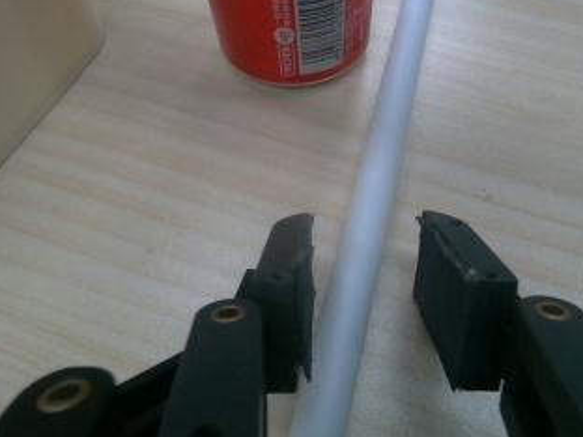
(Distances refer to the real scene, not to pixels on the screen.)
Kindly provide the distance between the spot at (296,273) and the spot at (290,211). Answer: That's roughly 5 cm.
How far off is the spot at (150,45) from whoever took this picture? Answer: 16 cm, roughly.
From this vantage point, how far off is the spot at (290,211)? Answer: About 12 cm.
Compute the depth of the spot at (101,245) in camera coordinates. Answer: About 12 cm from the camera.
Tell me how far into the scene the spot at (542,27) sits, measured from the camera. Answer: Close to 15 cm.
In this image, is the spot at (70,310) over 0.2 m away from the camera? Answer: No
